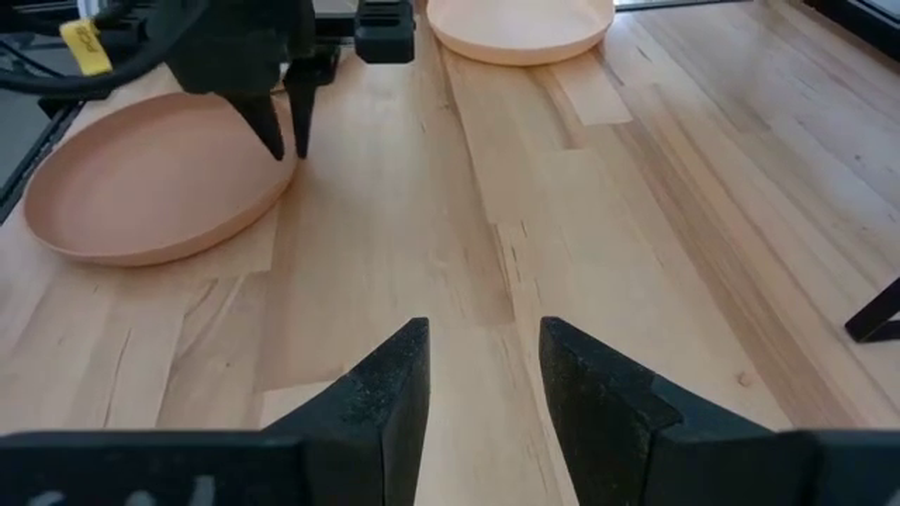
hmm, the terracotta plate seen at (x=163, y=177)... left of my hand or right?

left

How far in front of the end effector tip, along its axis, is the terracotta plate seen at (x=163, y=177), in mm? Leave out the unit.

235

